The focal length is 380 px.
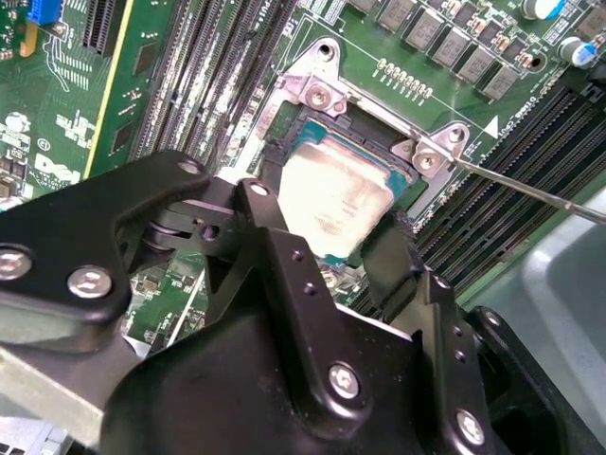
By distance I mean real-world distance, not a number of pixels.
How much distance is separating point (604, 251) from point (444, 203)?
0.196 feet

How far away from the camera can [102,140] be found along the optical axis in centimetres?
11.8

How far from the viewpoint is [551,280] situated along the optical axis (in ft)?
0.497

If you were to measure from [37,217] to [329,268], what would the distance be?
124mm

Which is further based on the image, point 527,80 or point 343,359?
point 527,80

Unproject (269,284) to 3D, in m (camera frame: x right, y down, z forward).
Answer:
(-0.007, 0.012, 0.079)

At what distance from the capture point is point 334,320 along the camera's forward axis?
0.240 ft

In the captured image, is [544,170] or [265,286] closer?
[265,286]

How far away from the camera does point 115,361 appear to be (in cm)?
6.2

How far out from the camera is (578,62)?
0.374 feet

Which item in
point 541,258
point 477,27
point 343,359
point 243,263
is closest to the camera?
point 343,359

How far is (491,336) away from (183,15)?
13.6cm

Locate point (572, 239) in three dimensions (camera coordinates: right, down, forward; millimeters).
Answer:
(111, 6, 152)

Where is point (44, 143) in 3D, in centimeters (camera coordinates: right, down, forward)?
(-10.5, -3.4, 15.3)

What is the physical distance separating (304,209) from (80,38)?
9.9 centimetres

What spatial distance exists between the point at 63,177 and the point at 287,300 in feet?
0.455

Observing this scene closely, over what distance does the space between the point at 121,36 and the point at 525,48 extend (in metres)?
0.122

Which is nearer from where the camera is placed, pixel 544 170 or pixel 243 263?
pixel 243 263

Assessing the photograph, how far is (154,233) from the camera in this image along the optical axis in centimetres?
9.6

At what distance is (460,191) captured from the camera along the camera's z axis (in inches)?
5.92

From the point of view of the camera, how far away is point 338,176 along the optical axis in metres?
0.140

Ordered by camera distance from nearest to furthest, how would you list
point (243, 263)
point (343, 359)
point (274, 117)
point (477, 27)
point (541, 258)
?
point (343, 359) → point (243, 263) → point (477, 27) → point (274, 117) → point (541, 258)

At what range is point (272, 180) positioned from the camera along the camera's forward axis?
0.405 feet
